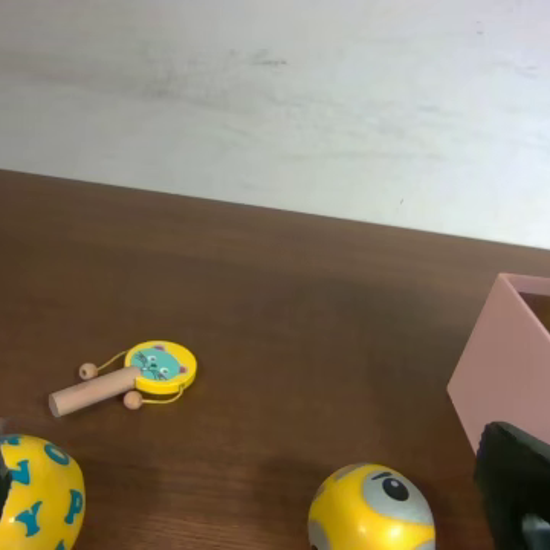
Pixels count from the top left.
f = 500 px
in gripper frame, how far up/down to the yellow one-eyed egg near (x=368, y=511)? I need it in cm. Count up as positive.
-11.5
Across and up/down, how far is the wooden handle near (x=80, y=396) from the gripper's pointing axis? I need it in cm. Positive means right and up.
[-10.2, -12.7]
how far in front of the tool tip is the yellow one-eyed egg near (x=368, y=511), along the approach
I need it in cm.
7.8
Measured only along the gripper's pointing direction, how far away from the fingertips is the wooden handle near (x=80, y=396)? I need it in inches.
6.6
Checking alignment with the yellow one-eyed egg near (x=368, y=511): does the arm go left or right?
right
